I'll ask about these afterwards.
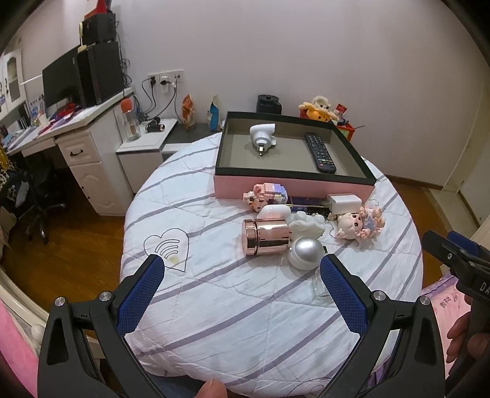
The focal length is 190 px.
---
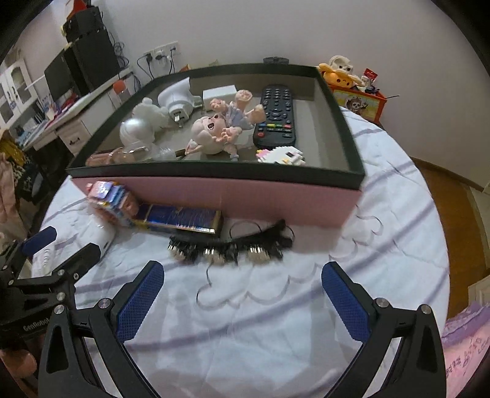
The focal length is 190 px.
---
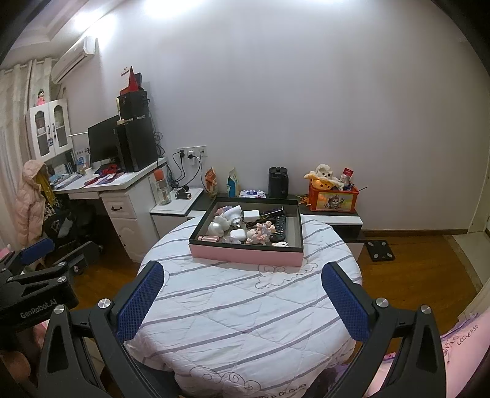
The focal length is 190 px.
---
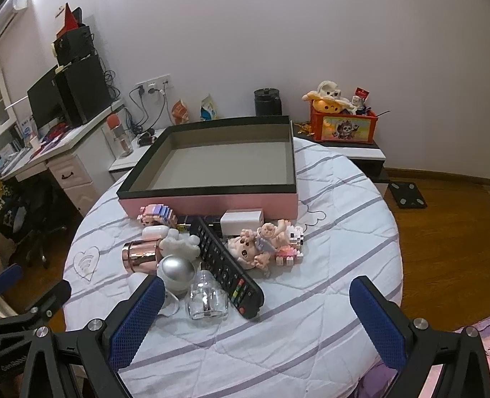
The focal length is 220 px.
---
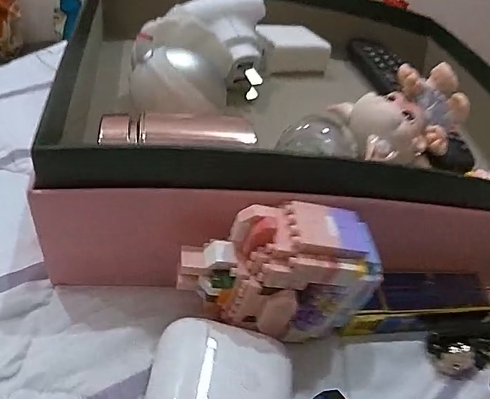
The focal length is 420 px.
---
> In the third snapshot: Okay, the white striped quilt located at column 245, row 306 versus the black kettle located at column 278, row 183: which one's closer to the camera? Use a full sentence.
Between the white striped quilt located at column 245, row 306 and the black kettle located at column 278, row 183, the one more in the foreground is the white striped quilt.
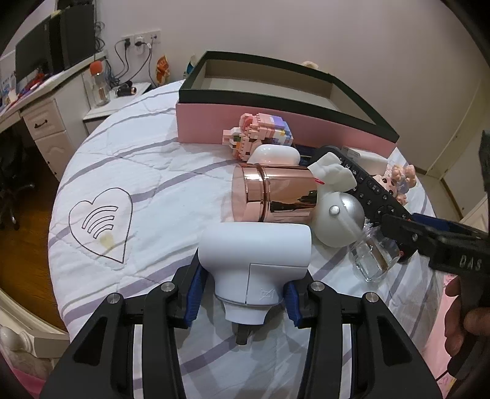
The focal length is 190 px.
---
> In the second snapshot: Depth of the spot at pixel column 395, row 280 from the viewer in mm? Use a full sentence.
The spot at pixel column 395, row 280 lies at roughly 105 mm from the camera.
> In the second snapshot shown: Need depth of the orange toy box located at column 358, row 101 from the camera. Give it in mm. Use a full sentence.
The camera is separated from the orange toy box located at column 358, row 101 by 658 mm.
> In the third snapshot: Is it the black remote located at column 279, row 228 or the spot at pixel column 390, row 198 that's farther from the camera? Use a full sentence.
Between the black remote located at column 279, row 228 and the spot at pixel column 390, row 198, the one lying at greater depth is the spot at pixel column 390, row 198.
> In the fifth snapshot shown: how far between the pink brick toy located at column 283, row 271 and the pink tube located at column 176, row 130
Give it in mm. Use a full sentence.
Measured point to point, the pink brick toy located at column 283, row 271 and the pink tube located at column 176, row 130 are 59 mm apart.
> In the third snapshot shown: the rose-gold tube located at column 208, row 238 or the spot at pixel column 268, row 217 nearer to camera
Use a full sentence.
Comparing the rose-gold tube located at column 208, row 238 with the spot at pixel column 268, row 217, the nearer to the camera is the rose-gold tube located at column 208, row 238.
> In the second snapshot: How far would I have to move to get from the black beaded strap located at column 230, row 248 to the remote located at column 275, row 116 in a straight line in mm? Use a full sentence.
The distance separating the black beaded strap located at column 230, row 248 and the remote located at column 275, row 116 is roughly 157 mm.
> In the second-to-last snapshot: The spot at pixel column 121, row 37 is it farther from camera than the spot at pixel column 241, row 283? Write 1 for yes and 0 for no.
1
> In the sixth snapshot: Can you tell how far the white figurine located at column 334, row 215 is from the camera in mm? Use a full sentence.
Along the camera's viewing axis, the white figurine located at column 334, row 215 is 118 mm out.
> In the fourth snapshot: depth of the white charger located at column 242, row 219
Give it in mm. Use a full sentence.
The camera is separated from the white charger located at column 242, row 219 by 272 mm.
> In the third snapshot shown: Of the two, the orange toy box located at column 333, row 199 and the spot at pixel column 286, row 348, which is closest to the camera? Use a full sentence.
Comparing how far the orange toy box located at column 333, row 199 and the spot at pixel column 286, row 348 are from the camera, the nearer is the spot at pixel column 286, row 348.
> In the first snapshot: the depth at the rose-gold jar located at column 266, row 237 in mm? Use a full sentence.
Seen from the camera, the rose-gold jar located at column 266, row 237 lies at a depth of 219 mm.
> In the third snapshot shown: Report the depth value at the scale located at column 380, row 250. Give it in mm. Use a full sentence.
The scale located at column 380, row 250 has a depth from the camera of 1303 mm.
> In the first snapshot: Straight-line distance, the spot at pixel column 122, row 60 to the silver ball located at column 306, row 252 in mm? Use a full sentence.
As the crow flies, the spot at pixel column 122, row 60 to the silver ball located at column 306, row 252 is 1453 mm.
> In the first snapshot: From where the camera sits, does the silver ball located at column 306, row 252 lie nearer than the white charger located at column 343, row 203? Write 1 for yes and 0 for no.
1
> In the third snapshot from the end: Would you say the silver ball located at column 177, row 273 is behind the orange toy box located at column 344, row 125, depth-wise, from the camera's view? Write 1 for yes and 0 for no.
0
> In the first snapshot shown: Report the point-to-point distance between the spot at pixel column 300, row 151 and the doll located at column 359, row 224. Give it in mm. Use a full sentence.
The distance of the spot at pixel column 300, row 151 from the doll located at column 359, row 224 is about 234 mm.
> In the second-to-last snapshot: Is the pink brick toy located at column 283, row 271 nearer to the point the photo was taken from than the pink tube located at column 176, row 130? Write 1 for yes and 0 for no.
1
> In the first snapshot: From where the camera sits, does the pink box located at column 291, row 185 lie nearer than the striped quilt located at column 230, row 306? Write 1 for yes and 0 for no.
0
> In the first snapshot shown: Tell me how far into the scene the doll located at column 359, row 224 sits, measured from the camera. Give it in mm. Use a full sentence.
The doll located at column 359, row 224 is at a depth of 240 mm.
